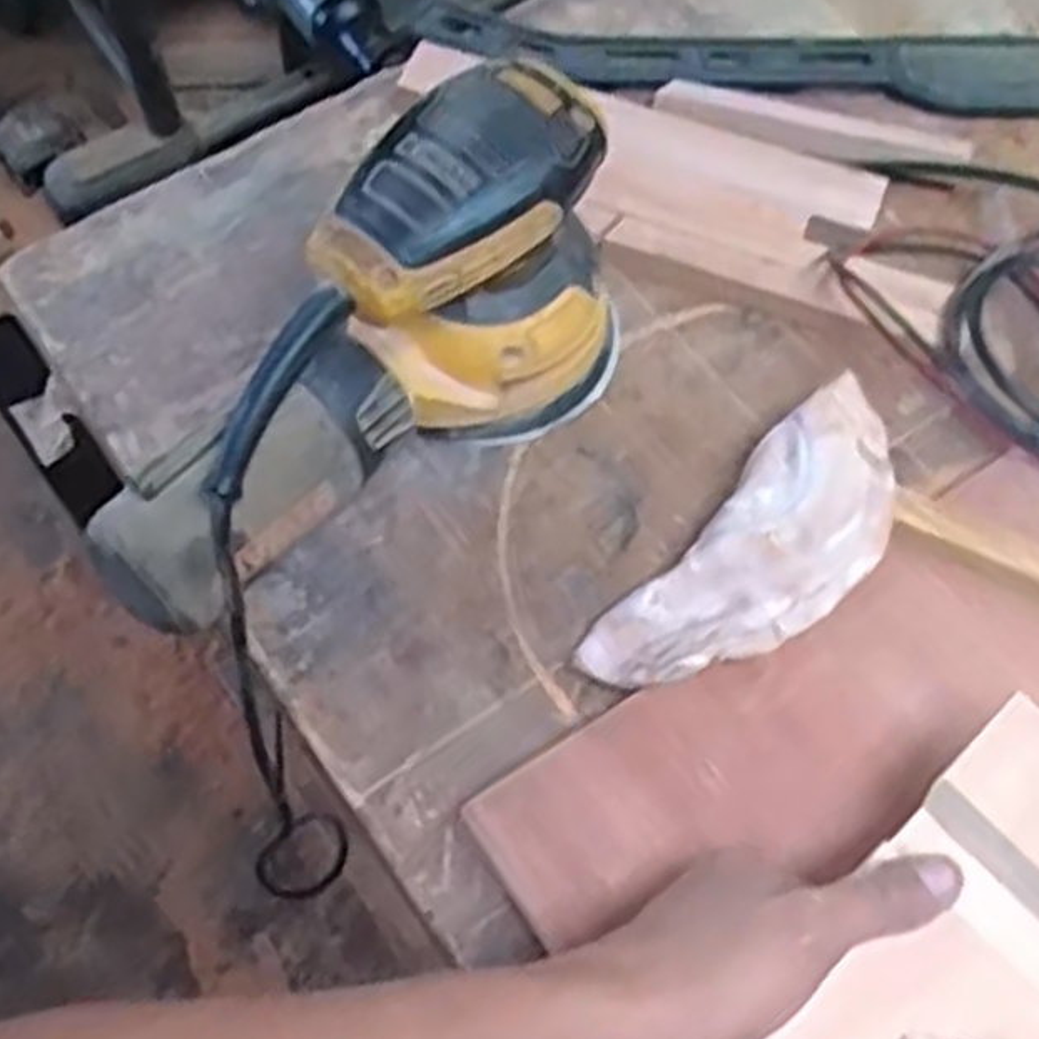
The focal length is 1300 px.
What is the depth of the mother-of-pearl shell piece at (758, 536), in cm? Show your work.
Edge pixels: (858, 380), (586, 676)
Actual span ≈ 16.8 cm
Span in pixels = sqrt((858 - 586)^2 + (676 - 380)^2) = 402 px
Distance = focal length * actual span / span in pixels = 1300 * 16.8 / 402 = 54.3 cm
